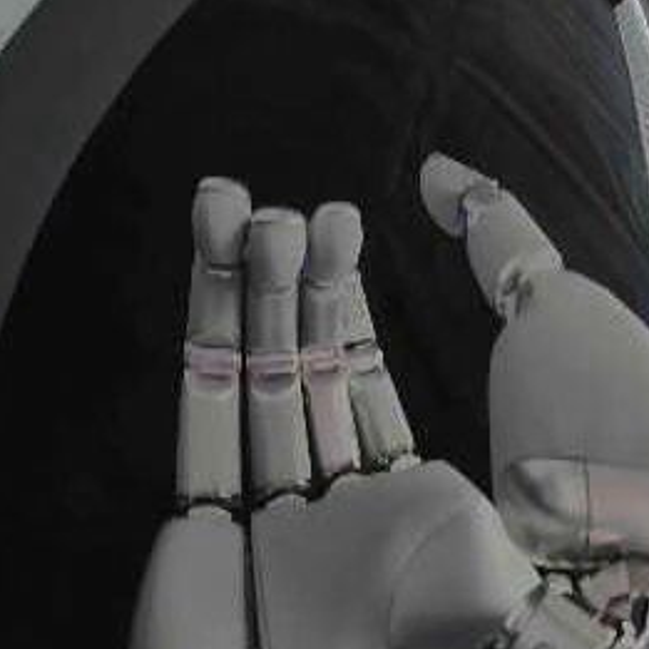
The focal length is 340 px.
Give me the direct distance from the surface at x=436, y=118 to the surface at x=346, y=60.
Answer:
29.2 cm
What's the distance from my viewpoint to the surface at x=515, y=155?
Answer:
95.6 cm
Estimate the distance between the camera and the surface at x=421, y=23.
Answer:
86.4 cm
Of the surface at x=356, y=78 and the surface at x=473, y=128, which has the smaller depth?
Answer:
the surface at x=356, y=78
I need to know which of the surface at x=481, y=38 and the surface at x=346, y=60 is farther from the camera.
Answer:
the surface at x=481, y=38
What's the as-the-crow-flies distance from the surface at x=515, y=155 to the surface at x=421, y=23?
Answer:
49.3 cm
